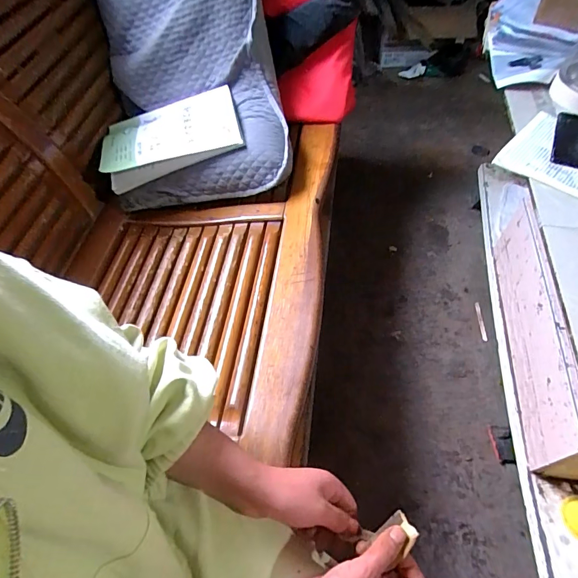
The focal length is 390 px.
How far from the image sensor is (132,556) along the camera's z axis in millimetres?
259

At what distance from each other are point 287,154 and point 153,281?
37.7 cm

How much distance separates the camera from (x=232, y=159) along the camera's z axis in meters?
0.805

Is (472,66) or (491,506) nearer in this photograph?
(491,506)

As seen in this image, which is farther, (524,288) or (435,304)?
(435,304)

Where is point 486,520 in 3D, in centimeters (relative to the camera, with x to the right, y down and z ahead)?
(37.6, 44.0, 73.1)

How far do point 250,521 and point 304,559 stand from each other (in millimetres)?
65

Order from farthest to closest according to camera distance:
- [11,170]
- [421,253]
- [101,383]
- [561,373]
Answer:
1. [421,253]
2. [11,170]
3. [561,373]
4. [101,383]

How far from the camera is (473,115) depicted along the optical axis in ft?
4.584

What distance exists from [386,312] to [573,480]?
1.629ft

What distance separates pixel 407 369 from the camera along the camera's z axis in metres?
0.919

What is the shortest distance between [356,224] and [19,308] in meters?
1.017

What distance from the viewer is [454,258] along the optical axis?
1086mm

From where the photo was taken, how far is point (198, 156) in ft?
2.644

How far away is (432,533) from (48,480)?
74.4 centimetres

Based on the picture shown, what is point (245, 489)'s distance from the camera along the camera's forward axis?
0.367m

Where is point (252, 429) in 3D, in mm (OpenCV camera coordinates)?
(-52, 201, 560)

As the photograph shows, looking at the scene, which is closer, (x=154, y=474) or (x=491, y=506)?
(x=154, y=474)

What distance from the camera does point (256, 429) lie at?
0.559 metres

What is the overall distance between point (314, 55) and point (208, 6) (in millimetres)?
260

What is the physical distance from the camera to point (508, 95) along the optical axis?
795 millimetres

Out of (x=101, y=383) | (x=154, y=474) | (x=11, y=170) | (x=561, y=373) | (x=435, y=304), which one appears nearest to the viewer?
(x=101, y=383)

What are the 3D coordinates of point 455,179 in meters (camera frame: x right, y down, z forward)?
(0.546, -0.360, 1.267)
